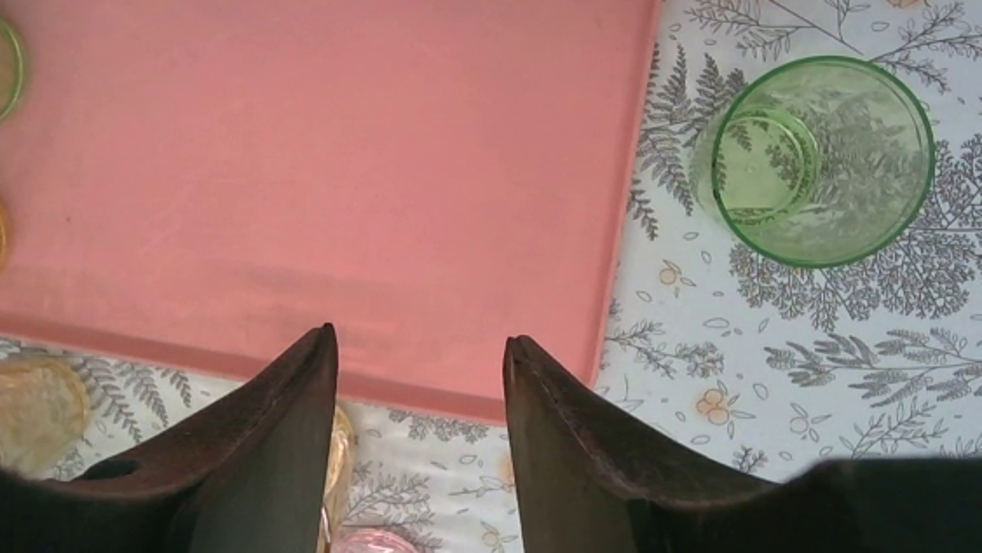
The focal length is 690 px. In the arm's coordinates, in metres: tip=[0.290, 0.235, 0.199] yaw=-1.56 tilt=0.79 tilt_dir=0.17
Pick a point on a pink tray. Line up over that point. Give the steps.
Pink tray: pixel (337, 93)
Where the gripper would land: (485, 266)
Gap right in the image ≈ -0.072 m
Gap up in the image ≈ 0.083 m
Image right, in the arm's axes = (cos(yaw), sin(yaw)) = (cos(-1.56), sin(-1.56)) = (0.011, -1.000)
Image up, in the arm's axes = (-sin(yaw), cos(yaw)) = (1.000, 0.011)
Move = gap right × image right + gap up × image up = -0.072 × (0.011, -1.000) + 0.083 × (1.000, 0.011) = (0.082, 0.073) m
Target = tip + move = (0.290, 0.235) + (0.082, 0.073) = (0.372, 0.308) m
Distance to move = √(0.082² + 0.073²) = 0.110 m
Lined up already (within 0.02 m)? 0.110 ≥ 0.02, so no
